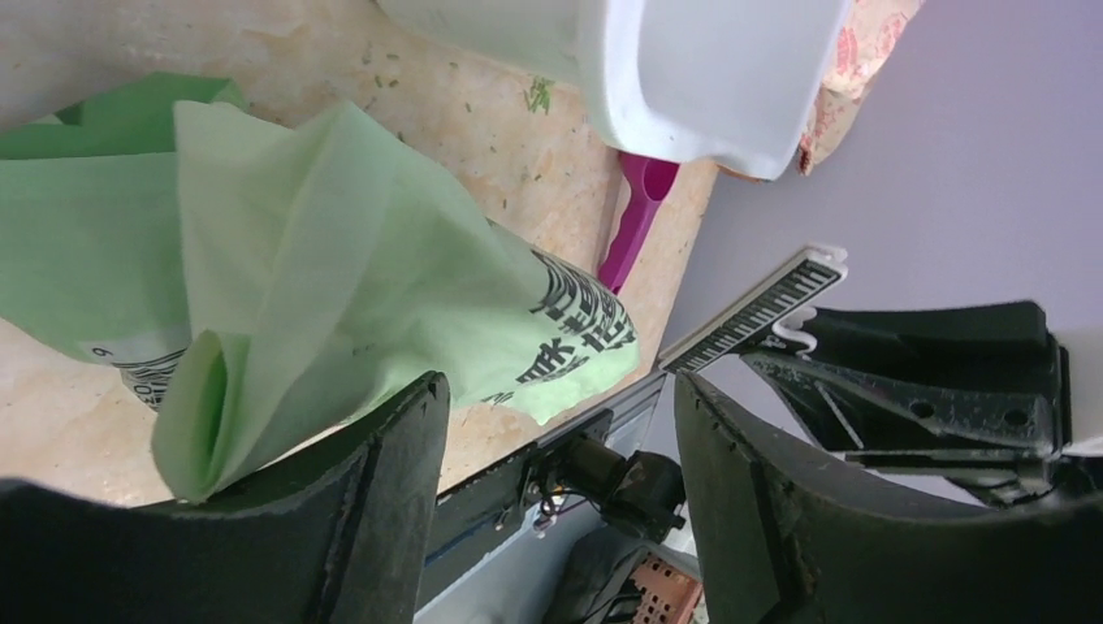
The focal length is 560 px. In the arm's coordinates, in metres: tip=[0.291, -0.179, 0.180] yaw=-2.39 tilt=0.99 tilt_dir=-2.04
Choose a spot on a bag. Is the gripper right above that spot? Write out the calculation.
Bag: pixel (301, 328)
Going straight down, the gripper lands at: (220, 228)
Error right in the image ≈ -0.053 m (measured parallel to the ground, though from here the point appears right of the landing spot)
Error up in the image ≈ 0.041 m (measured parallel to the ground, though from here the point appears below the landing spot)
Image right, in the arm's axes = (cos(yaw), sin(yaw)) = (cos(-2.39), sin(-2.39)) = (-0.731, -0.683)
Image up, in the arm's axes = (-sin(yaw), cos(yaw)) = (0.683, -0.731)
Move = error right · image right + error up · image up = -0.053 · (-0.731, -0.683) + 0.041 · (0.683, -0.731) = (0.067, 0.006) m
Goal = tip + move = (0.291, -0.179) + (0.067, 0.006) = (0.358, -0.173) m
Length of the move = √(0.067² + 0.006²) = 0.067 m
Lined up (within 0.02 m)? 0.067 ≥ 0.02, so no
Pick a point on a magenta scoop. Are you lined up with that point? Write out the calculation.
Magenta scoop: pixel (649, 172)
Going straight down, the gripper lands at: (220, 228)
Error right in the image ≈ 0.349 m
Error up in the image ≈ -0.070 m (measured parallel to the ground, though from here the point appears above the landing spot)
Image right, in the arm's axes = (cos(yaw), sin(yaw)) = (cos(-2.39), sin(-2.39)) = (-0.731, -0.683)
Image up, in the arm's axes = (-sin(yaw), cos(yaw)) = (0.683, -0.731)
Move = error right · image right + error up · image up = 0.349 · (-0.731, -0.683) + (-0.070) · (0.683, -0.731) = (-0.303, -0.187) m
Goal = tip + move = (0.291, -0.179) + (-0.303, -0.187) = (-0.012, -0.366) m
Length of the move = √((-0.303)² + (-0.187)²) = 0.356 m
Lined up (within 0.02 m)? 0.356 ≥ 0.02, so no
